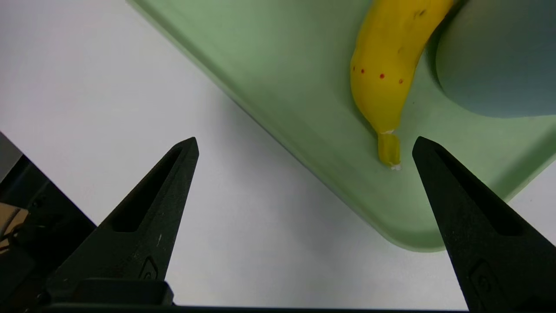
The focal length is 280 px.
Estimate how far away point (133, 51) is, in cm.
19.4
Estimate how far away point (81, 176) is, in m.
0.21
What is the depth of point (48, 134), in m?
0.21
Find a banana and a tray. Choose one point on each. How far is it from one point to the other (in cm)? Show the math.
Banana: pixel (402, 21), depth ≈ 13.5 cm
Tray: pixel (269, 47), depth ≈ 17.9 cm
Difference in the image plane ≈ 6.6 cm
Depth difference = 17.9 − 13.5 = 4.4 cm
Straight-line distance = √(difference in the image plane² + depth difference²) = √(6.6² + 4.4²) = 7.9 cm
